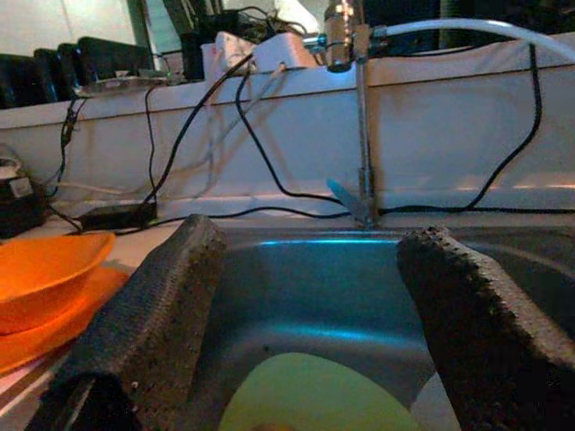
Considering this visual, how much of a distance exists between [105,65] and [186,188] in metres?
0.287

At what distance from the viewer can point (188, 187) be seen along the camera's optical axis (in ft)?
2.163

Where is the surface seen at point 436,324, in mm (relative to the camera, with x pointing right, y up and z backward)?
(36, -26, -84)

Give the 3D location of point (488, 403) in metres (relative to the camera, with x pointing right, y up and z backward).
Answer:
(0.038, -0.035, -0.065)

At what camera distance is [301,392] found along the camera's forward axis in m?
0.451

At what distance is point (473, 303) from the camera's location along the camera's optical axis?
0.227 feet

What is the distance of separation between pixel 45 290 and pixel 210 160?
1.124 feet

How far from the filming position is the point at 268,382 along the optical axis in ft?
1.538

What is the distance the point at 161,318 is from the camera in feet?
0.205

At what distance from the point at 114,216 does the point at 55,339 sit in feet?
1.141

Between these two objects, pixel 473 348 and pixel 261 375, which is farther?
pixel 261 375

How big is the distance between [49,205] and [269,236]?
0.510 m

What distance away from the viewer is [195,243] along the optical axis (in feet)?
0.275

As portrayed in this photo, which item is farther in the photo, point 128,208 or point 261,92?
point 128,208

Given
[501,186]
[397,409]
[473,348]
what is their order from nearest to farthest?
[473,348] < [397,409] < [501,186]

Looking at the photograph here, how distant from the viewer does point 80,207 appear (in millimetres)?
735

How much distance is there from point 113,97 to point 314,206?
385mm

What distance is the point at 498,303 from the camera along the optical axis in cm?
6.4

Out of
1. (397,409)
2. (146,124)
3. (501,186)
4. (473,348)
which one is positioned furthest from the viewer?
(146,124)

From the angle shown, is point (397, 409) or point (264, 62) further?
point (264, 62)

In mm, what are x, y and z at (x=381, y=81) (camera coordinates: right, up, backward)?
(130, 175, -475)

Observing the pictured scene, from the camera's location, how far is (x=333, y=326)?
1.781 ft

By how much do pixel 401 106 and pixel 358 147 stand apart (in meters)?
0.082
